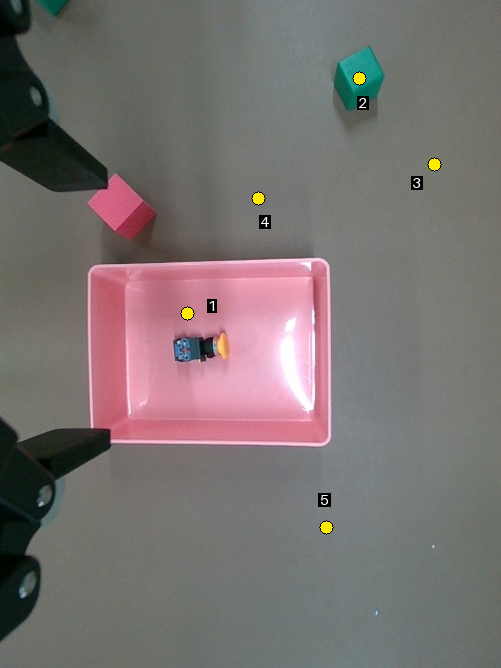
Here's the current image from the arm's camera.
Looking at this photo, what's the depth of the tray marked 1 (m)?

0.627 m.

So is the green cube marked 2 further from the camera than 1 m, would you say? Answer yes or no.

No.

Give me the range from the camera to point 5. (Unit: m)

0.608 m.

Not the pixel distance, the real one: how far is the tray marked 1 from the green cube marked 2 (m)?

0.412 m.

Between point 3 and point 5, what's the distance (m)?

0.565 m.

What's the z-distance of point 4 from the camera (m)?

0.616 m.

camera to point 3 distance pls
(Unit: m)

0.590 m.

